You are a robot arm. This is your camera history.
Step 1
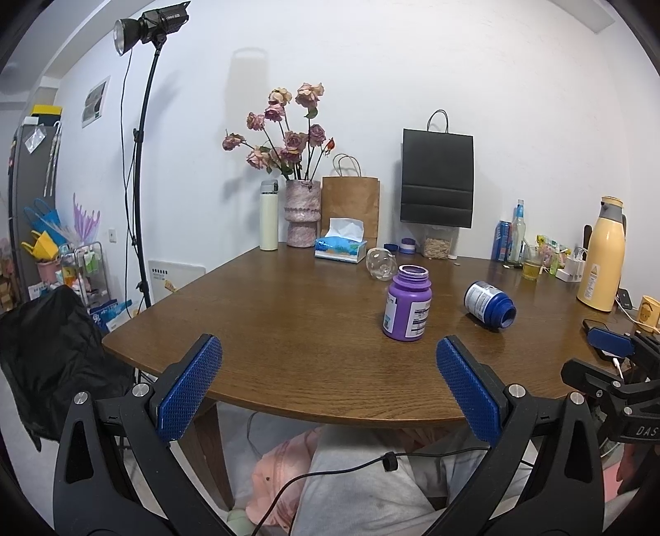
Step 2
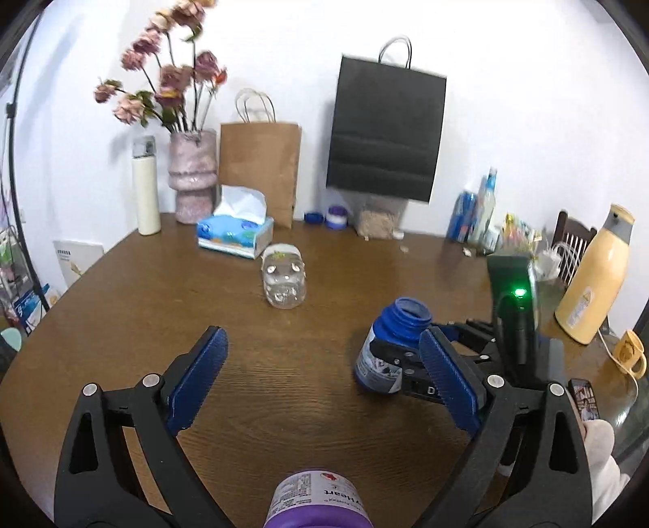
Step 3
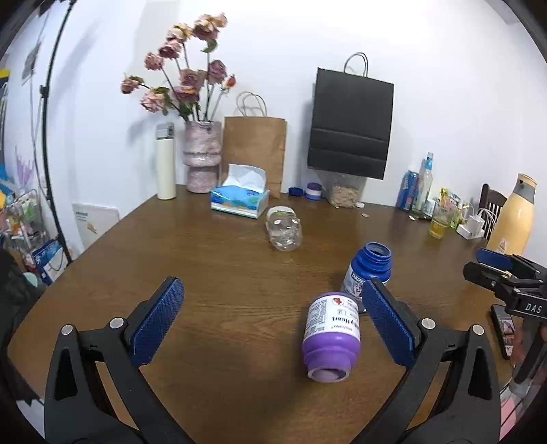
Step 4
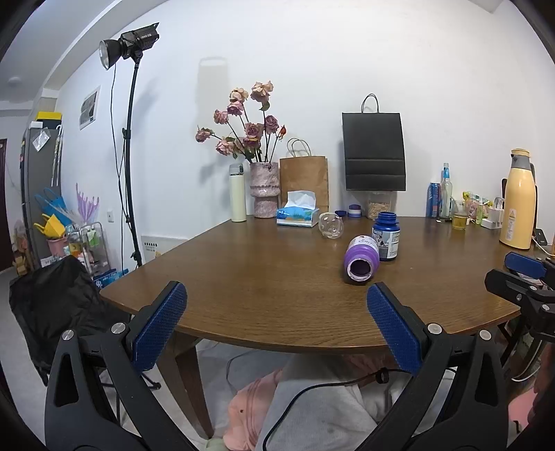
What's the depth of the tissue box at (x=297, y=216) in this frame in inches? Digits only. 28.9
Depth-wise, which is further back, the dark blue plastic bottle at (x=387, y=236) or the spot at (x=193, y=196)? spot at (x=193, y=196)
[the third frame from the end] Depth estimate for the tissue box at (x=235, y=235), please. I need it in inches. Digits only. 17.7
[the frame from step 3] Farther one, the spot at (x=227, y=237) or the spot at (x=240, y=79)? spot at (x=240, y=79)
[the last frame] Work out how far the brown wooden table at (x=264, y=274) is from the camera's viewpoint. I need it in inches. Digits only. 15.1
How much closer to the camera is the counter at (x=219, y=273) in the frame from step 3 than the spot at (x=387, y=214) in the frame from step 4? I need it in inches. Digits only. 3.1
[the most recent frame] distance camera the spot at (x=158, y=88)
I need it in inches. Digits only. 39.7
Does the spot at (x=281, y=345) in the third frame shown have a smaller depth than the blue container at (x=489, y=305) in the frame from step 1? Yes.
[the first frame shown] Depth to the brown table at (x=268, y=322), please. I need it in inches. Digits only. 14.8
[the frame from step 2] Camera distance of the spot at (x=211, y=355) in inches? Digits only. 3.6
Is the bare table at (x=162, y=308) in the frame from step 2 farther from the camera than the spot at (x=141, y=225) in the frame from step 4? No.
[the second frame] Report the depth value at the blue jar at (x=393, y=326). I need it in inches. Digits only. 8.6
